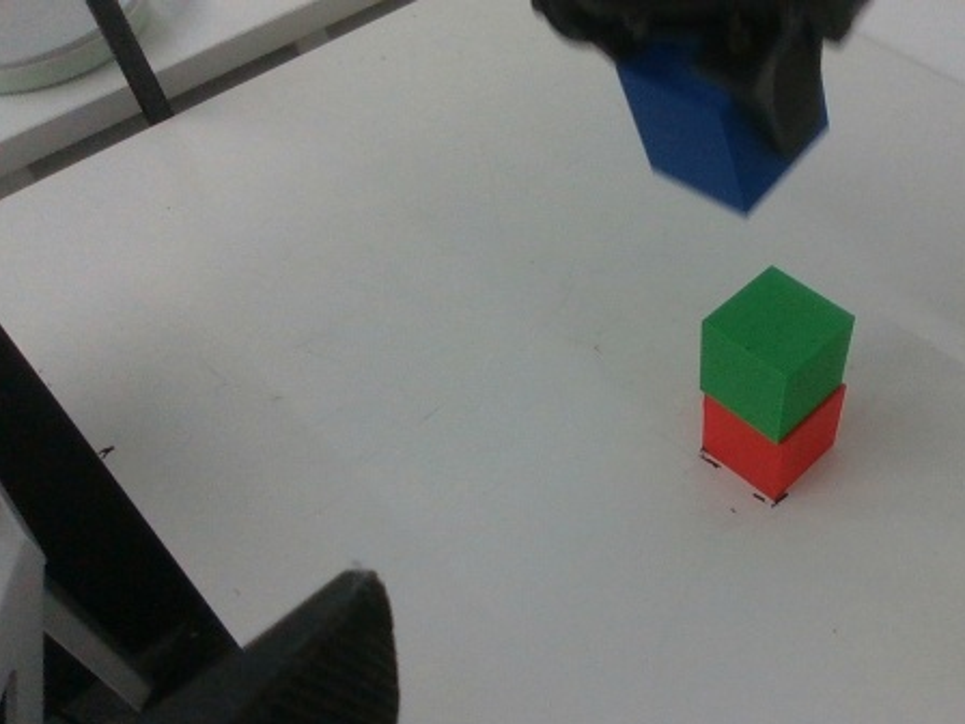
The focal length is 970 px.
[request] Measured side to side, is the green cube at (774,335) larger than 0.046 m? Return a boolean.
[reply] True
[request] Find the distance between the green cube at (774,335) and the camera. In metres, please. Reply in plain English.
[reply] Looks like 0.431 m.
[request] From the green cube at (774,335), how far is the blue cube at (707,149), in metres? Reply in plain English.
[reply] Estimated: 0.124 m.
